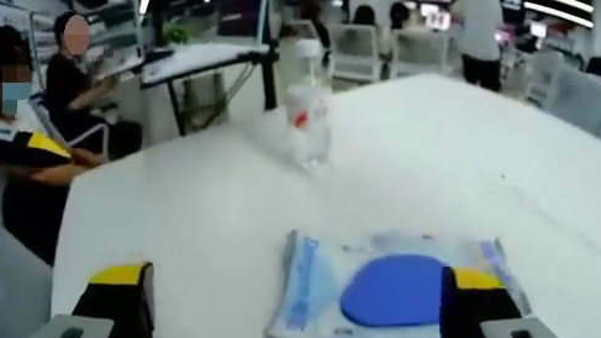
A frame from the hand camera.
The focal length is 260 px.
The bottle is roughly 55 mm across.
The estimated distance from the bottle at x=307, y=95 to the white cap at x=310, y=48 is 61 mm.
